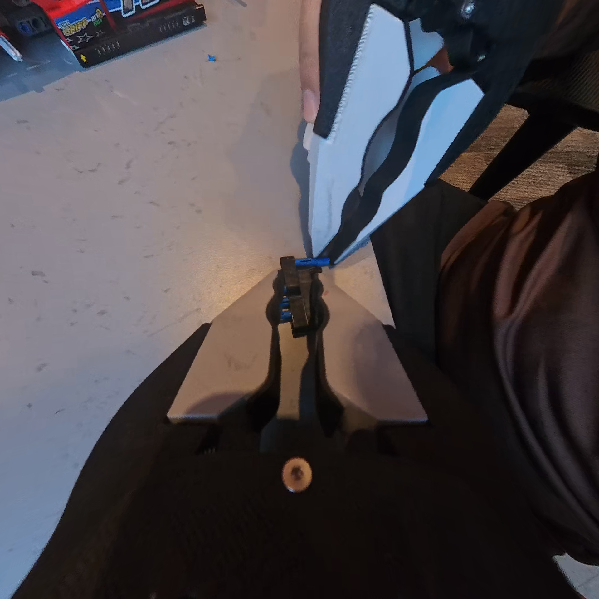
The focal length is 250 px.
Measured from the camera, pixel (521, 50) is 103 mm away.
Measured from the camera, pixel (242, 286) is 149 mm away.
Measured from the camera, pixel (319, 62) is 95 mm away.
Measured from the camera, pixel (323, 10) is 86 mm away.
